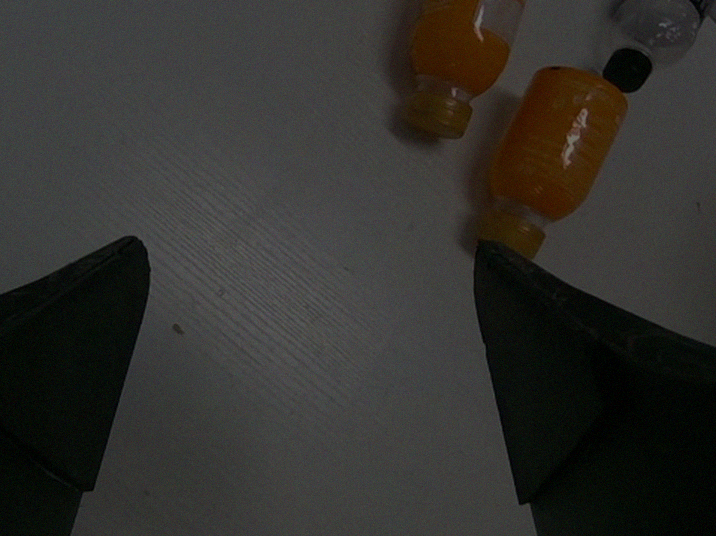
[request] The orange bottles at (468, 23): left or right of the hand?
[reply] right
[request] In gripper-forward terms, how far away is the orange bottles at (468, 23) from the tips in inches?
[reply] 8.3 inches
